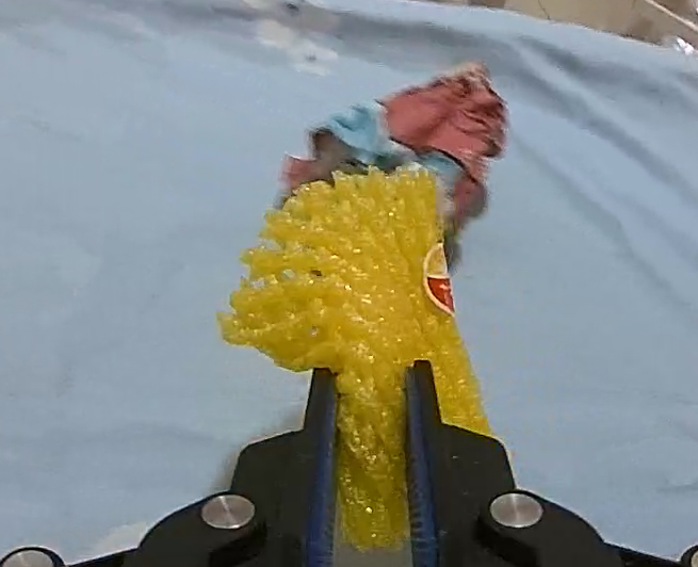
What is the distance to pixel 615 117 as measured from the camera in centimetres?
30.9

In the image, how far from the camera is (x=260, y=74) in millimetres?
284

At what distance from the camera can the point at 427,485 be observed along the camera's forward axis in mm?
90

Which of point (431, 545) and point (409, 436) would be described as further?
point (409, 436)

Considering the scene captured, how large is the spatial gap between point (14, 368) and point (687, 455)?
0.23m

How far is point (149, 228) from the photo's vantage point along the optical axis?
8.95 inches

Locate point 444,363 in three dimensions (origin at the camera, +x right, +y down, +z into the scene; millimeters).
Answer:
(20, 17, 136)

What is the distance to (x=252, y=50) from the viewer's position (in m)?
0.29

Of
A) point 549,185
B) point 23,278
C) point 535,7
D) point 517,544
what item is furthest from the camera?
point 535,7

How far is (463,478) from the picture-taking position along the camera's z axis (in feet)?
0.30

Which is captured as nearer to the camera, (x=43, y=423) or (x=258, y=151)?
(x=43, y=423)

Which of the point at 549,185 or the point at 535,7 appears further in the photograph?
the point at 535,7

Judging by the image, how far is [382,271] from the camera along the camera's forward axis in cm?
13.9

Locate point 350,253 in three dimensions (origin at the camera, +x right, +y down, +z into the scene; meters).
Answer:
(0.000, -0.006, 0.137)

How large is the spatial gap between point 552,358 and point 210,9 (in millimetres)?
221

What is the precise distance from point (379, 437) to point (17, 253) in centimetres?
15.6

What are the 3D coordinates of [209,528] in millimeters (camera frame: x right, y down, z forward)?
(-18, 32, 80)

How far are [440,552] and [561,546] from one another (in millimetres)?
15

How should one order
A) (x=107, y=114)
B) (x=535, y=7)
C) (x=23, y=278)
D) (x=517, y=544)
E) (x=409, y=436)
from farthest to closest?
(x=535, y=7), (x=107, y=114), (x=23, y=278), (x=409, y=436), (x=517, y=544)

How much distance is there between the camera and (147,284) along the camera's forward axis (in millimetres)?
214

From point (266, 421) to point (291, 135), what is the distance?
124 mm

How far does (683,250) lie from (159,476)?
0.23 metres

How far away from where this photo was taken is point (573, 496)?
0.19 meters
